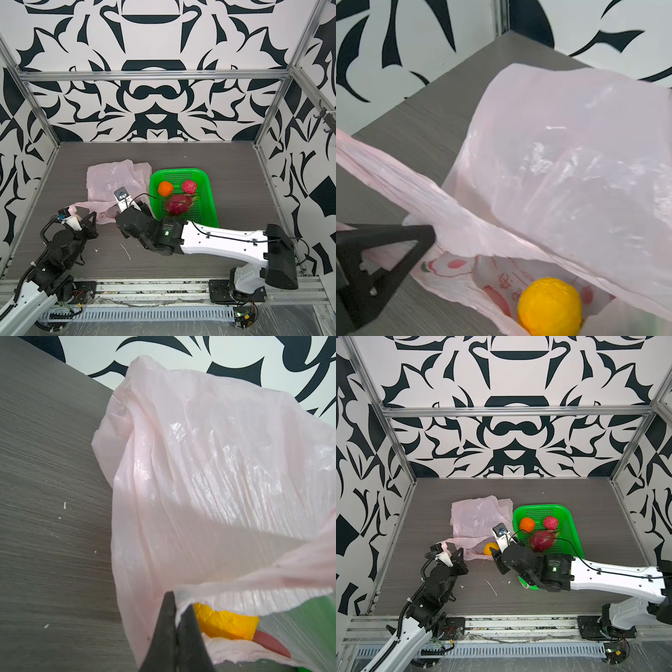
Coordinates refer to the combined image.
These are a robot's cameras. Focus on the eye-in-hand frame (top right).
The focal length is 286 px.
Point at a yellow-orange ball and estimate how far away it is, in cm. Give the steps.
Pixel: (550, 313)
Opposite edges: (529, 334), (575, 290)
Span in pixels = sqrt((575 - 529)^2 + (334 - 290)^2) = 64 px
Actual span: about 6.0 cm
Distance = focal length * actual span / span in pixels = 286 * 6.0 / 64 = 26.8 cm
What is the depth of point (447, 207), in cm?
22.3
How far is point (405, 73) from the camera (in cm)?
58.0
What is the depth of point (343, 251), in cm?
19.1
